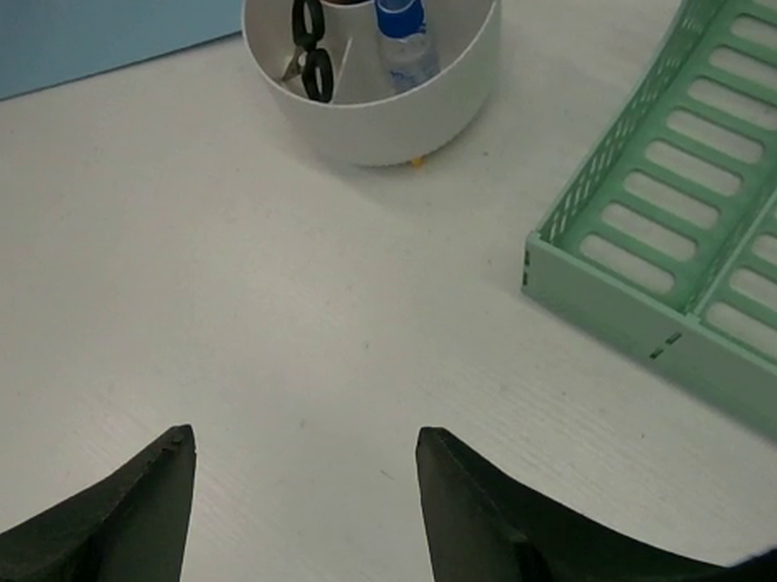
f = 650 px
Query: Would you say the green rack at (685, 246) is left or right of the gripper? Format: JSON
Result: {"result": "right"}
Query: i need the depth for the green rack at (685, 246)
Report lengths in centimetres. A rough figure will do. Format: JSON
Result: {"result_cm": 38}
